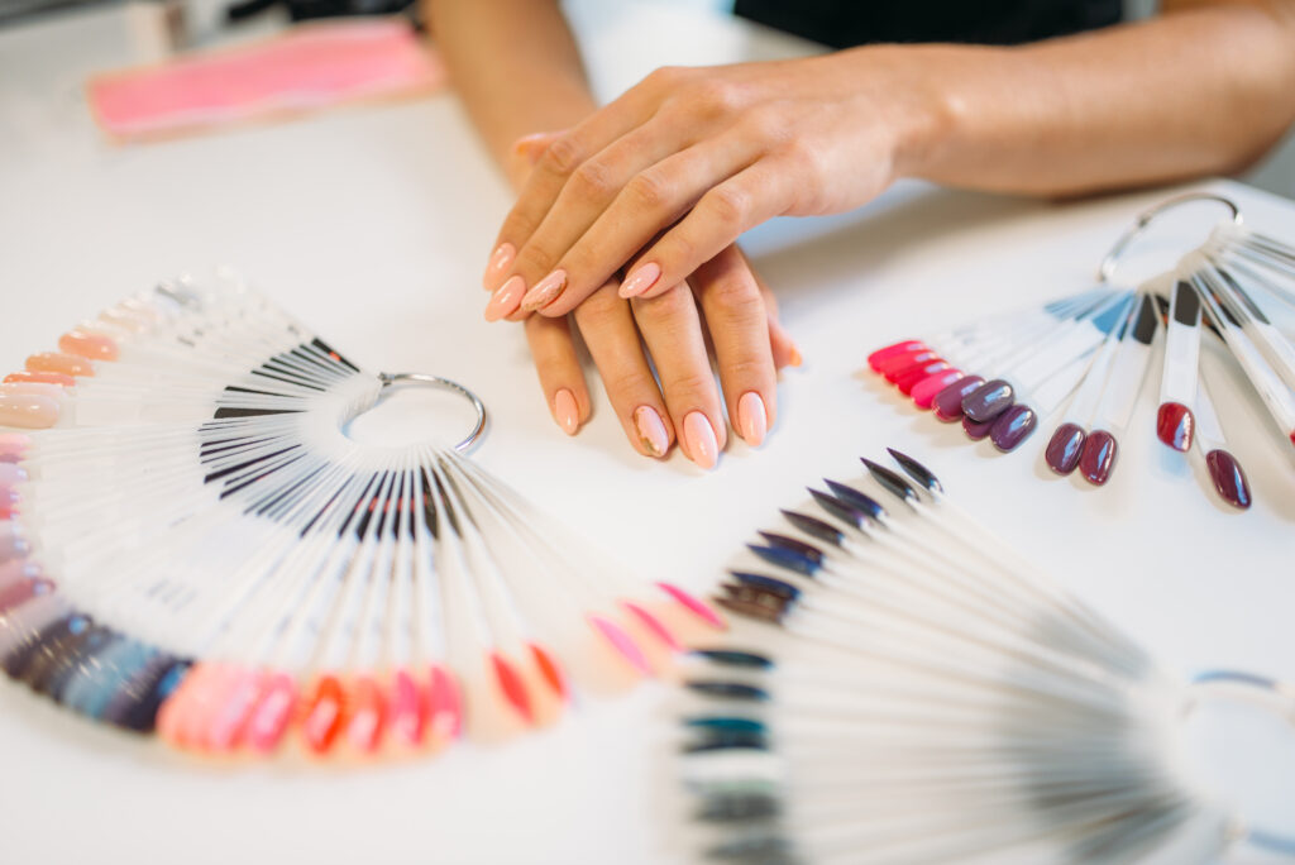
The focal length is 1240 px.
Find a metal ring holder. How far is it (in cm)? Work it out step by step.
Position in the image: (1148, 219)
Edge pixels: (1097, 267), (1224, 196)
Size in pixels = sqrt((1224 - 1097)^2 + (267 - 196)^2) = 145 px
Actual size: about 5.4 cm
Distance from the camera = focal length * actual size / size in pixels = 1240 * 5.4 / 145 = 46.2 cm
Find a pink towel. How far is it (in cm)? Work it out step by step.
Position in the image: (267, 77)
Edge pixels: (91, 109), (433, 52)
Size in pixels = sqrt((433 - 91)^2 + (109 - 52)^2) = 347 px
Actual size: about 17.4 cm
Distance from the camera = focal length * actual size / size in pixels = 1240 * 17.4 / 347 = 62.2 cm
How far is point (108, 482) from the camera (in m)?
0.362
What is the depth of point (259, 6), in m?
0.753
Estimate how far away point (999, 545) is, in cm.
33.9
